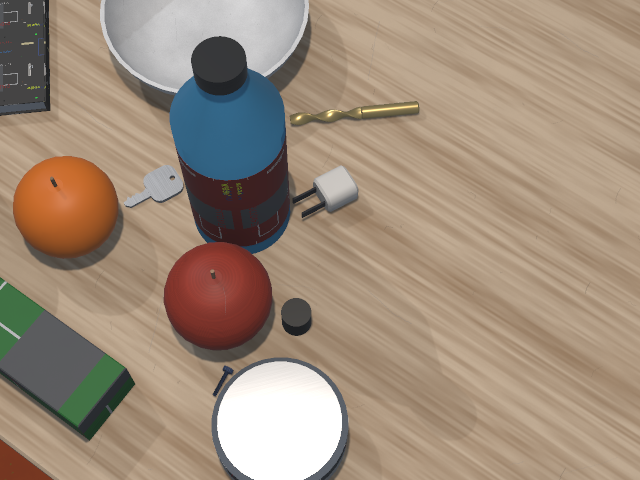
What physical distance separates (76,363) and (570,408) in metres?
0.32

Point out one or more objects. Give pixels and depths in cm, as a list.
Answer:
- can [280, 422]: 63.6 cm
- cap [296, 316]: 68.1 cm

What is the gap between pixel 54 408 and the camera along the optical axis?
2.093ft

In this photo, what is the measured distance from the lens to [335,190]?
2.358 ft

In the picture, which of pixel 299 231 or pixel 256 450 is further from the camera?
pixel 299 231

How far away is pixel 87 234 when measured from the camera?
26.66 inches

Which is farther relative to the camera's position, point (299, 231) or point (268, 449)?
point (299, 231)

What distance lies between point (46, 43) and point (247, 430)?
344mm

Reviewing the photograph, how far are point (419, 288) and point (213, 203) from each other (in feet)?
0.52

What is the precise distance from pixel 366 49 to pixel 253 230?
0.628ft

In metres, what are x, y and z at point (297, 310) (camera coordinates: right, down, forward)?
(-0.015, 0.047, 0.683)

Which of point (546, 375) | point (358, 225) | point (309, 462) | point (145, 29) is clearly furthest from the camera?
point (145, 29)

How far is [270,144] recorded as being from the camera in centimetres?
60.4

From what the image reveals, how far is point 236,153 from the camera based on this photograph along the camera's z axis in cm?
59.5

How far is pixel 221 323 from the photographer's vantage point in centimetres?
64.2

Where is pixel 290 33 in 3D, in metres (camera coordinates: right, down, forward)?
(-0.022, -0.154, 0.770)

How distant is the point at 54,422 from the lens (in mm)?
671

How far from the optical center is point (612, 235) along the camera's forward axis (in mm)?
727
